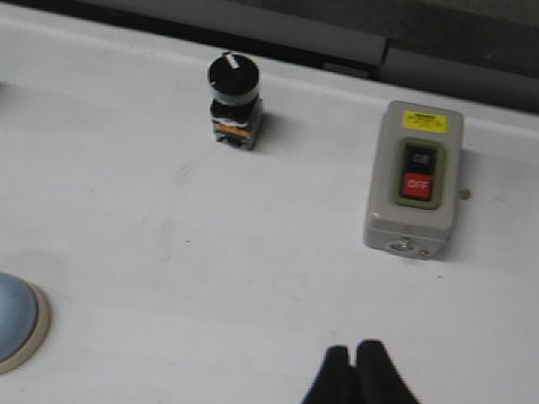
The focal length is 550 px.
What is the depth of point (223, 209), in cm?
40.5
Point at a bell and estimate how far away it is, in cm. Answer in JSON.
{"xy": [14, 321], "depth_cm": 32.7}
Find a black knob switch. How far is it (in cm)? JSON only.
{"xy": [233, 99], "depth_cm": 37.5}
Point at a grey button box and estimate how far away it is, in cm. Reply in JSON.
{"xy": [414, 178], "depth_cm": 37.4}
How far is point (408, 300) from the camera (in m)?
0.39
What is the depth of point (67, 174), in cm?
40.2
